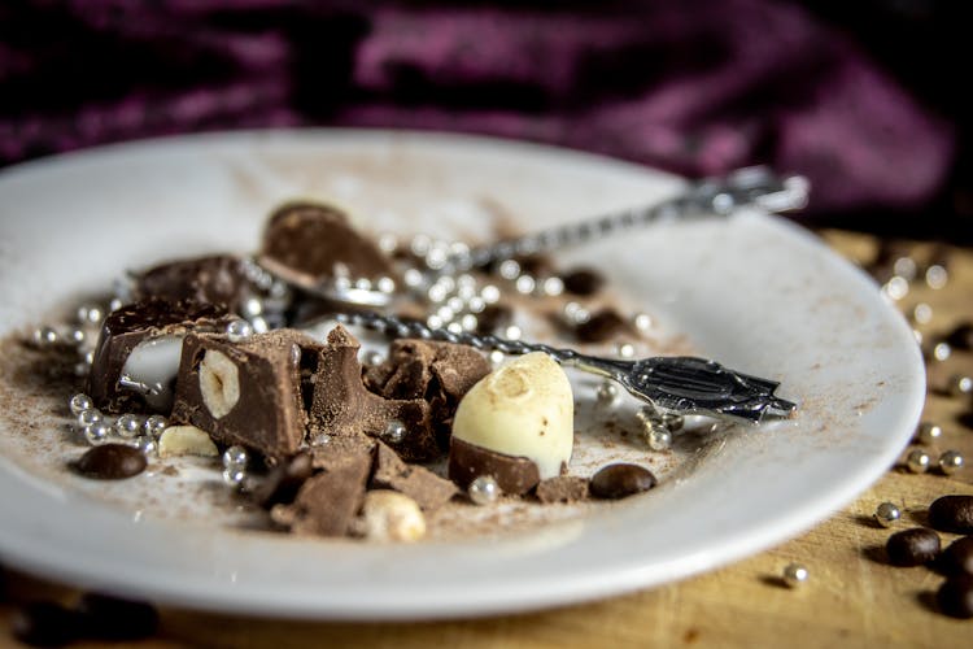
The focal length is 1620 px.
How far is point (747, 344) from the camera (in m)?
0.313
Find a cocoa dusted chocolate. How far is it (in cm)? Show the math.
Location: (247, 388)
Endpoints: (177, 384), (302, 392)
Apparent span = sqrt((302 - 177)**2 + (392 - 384)**2) = 125 px
True span ~ 2.1 cm
Depth = focal length * true span / apparent span = 1620 * 2.1 / 125 = 27.2 cm
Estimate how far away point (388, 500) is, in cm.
24.6
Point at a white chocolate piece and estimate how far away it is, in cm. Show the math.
Location: (522, 413)
Endpoints: (463, 399), (574, 426)
Apparent span = sqrt((574 - 463)**2 + (426 - 399)**2) = 114 px
True span ~ 1.8 cm
Depth = focal length * true span / apparent span = 1620 * 1.8 / 114 = 25.6 cm
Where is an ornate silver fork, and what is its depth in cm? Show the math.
Location: (628, 374)
Endpoints: (336, 316), (795, 405)
Apparent span = sqrt((795 - 336)**2 + (405 - 316)**2) = 468 px
True span ~ 8.1 cm
Depth = focal length * true span / apparent span = 1620 * 8.1 / 468 = 28.0 cm
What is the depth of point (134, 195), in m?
0.363
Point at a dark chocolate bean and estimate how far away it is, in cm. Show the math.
Location: (117, 617)
Endpoints: (77, 610), (157, 623)
Apparent span = sqrt((157 - 77)**2 + (623 - 610)**2) = 81 px
True span ~ 1.2 cm
Depth = focal length * true span / apparent span = 1620 * 1.2 / 81 = 24.0 cm
